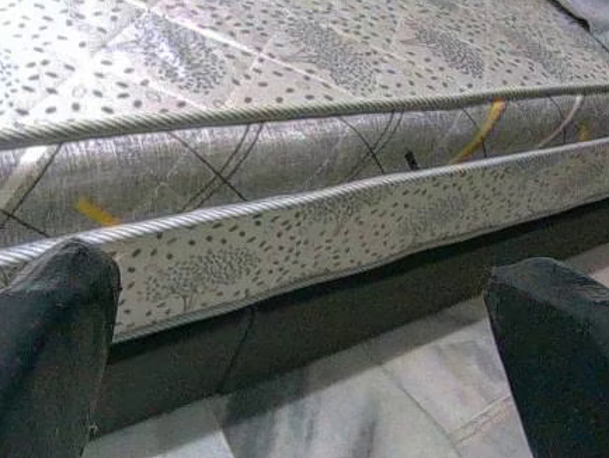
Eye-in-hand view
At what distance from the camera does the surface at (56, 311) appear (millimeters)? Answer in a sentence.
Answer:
In camera coordinates, the surface at (56, 311) has a depth of 68 mm.
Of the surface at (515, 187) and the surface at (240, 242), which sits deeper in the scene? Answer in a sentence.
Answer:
Of the surface at (515, 187) and the surface at (240, 242), the more distant from the viewpoint is the surface at (515, 187).
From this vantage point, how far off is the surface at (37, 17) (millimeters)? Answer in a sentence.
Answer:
The camera is separated from the surface at (37, 17) by 421 mm.
